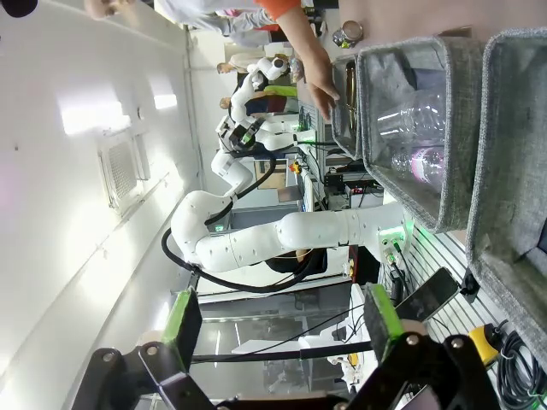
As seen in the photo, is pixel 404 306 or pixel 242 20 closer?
pixel 404 306

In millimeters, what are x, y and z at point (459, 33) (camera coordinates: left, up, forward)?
(-239, 228, 300)

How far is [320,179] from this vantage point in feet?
7.875

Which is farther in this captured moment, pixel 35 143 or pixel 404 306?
pixel 35 143

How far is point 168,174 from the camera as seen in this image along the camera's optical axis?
3.923 m

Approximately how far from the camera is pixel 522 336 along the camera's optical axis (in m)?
0.173

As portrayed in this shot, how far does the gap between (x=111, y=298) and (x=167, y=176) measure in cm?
202.0

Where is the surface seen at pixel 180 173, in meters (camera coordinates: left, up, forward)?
(1.367, 0.539, 4.393)

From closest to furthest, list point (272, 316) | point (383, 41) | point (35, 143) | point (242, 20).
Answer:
1. point (383, 41)
2. point (242, 20)
3. point (35, 143)
4. point (272, 316)

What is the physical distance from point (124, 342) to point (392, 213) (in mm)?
2523

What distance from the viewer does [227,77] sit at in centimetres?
502.7

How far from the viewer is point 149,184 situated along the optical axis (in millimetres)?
3314

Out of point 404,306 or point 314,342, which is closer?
point 404,306

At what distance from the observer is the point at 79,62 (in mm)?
1974

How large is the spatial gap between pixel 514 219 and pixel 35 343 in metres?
2.162

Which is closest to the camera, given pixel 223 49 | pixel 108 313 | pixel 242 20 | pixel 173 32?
pixel 242 20

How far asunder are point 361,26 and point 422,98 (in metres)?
0.371

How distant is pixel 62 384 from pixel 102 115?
2.206m

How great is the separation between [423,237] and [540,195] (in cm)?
59.1

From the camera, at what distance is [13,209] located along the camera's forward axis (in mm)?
1331

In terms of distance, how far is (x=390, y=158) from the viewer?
555 mm

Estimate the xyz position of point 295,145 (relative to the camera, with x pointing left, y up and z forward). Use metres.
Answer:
(-0.155, 0.465, 2.182)

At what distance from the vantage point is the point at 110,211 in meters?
2.470
